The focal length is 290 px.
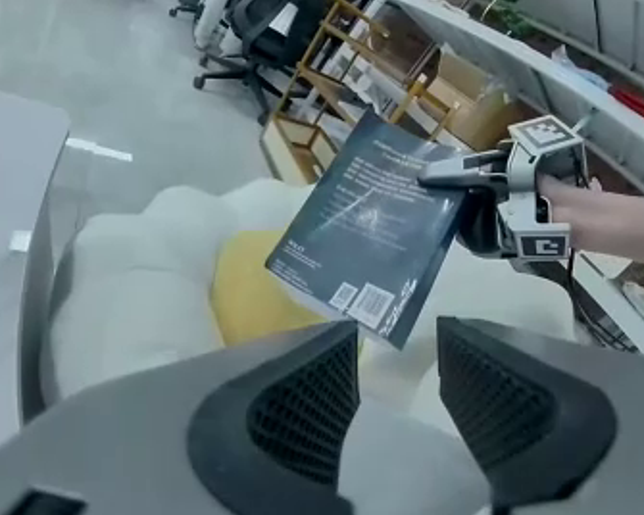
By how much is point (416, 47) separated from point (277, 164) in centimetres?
144.5

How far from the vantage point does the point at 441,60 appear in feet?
2.752

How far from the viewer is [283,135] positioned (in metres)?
1.187

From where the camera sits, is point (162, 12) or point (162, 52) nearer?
point (162, 52)

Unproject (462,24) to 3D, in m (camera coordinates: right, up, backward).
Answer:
(0.511, 0.889, -0.786)

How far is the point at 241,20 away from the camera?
1134 millimetres

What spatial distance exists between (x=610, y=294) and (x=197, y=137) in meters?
1.577

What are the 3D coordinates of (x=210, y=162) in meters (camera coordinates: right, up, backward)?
(-0.449, 0.350, -1.107)

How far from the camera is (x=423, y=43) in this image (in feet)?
5.228

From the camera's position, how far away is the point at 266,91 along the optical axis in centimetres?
166.4

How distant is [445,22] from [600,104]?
755 millimetres

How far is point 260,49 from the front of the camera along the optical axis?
122.8cm

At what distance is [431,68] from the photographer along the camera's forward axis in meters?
1.622

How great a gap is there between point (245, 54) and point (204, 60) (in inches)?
20.33

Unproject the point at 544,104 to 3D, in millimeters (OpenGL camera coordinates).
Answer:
(1017, 667, -949)

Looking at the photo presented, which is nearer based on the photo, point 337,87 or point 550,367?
point 550,367

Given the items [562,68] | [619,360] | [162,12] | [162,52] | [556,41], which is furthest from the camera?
[162,12]

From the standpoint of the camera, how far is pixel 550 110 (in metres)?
0.974

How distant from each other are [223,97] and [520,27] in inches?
61.39

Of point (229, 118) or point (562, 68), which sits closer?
point (562, 68)

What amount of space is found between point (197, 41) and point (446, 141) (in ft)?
6.142

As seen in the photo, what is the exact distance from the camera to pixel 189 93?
1.315 metres

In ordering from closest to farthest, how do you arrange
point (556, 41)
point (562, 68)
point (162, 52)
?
point (562, 68) < point (556, 41) < point (162, 52)
